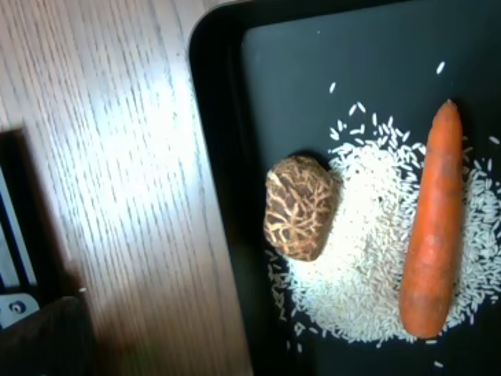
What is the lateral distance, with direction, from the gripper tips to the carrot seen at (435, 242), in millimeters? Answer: 76 mm right
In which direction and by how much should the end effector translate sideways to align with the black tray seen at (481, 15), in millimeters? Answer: 97 mm right
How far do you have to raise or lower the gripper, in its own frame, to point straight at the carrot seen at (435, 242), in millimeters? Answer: 76 mm down
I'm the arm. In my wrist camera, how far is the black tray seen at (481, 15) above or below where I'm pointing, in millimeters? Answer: 38 mm up
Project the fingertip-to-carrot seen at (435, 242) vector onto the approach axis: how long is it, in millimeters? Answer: about 131 mm
